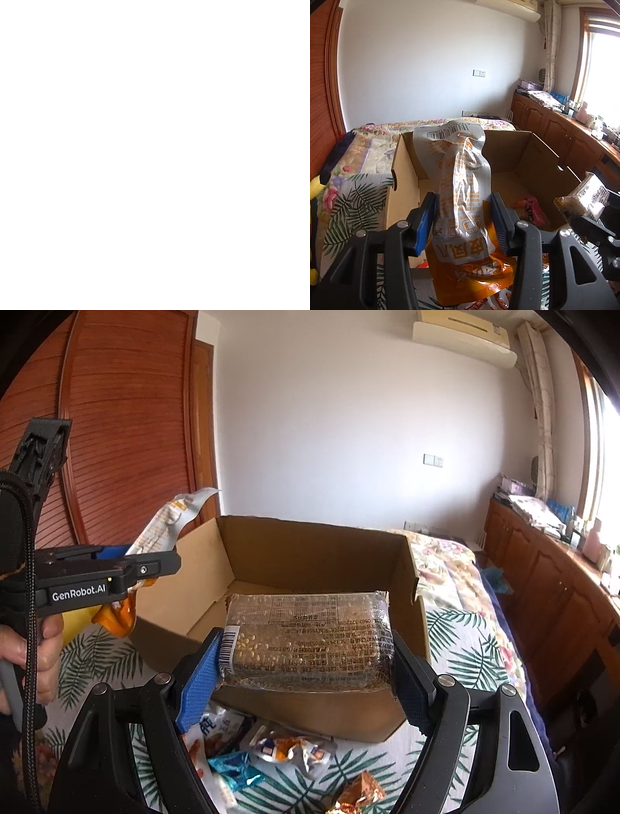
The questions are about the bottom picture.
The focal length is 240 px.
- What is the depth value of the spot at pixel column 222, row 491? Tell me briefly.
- The spot at pixel column 222, row 491 sits about 2.20 meters away.
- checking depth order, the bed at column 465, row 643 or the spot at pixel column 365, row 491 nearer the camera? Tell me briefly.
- Looks like the bed at column 465, row 643.
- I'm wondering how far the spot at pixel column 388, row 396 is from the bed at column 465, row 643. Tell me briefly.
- It's about 1.84 meters.
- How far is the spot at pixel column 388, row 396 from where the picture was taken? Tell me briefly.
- 1.39 meters.
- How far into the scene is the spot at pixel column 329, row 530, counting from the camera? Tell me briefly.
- The spot at pixel column 329, row 530 sits about 0.33 meters away.
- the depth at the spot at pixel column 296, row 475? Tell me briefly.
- The depth is 1.93 meters.
